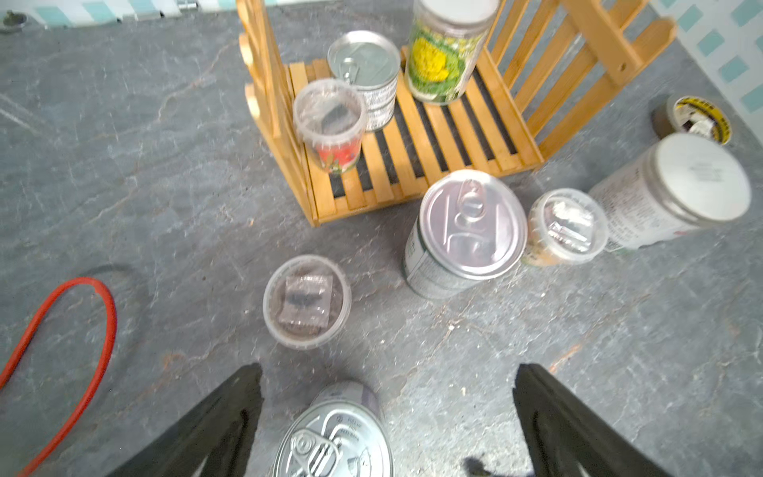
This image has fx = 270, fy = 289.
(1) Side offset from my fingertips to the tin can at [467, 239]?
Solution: right by 0.056 meters
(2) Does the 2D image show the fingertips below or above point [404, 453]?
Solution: above
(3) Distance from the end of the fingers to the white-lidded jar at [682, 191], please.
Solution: about 0.300 meters
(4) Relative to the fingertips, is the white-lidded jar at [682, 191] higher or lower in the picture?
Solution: higher
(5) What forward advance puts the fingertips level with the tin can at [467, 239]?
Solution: about 0.098 meters
